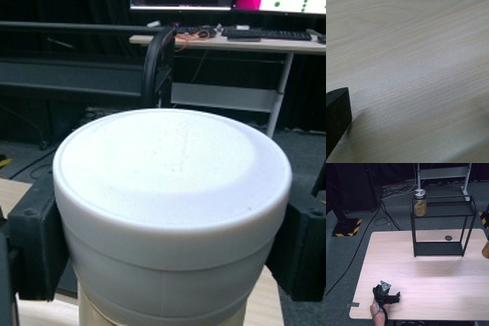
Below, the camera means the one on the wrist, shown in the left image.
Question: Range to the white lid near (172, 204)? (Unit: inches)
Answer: 2

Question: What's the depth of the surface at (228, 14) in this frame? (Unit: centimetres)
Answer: 192

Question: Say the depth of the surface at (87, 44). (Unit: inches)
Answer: 87

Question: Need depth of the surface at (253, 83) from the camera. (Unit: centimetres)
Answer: 211

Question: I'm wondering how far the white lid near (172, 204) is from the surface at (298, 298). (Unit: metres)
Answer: 0.05

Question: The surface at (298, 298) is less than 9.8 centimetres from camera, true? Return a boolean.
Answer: true

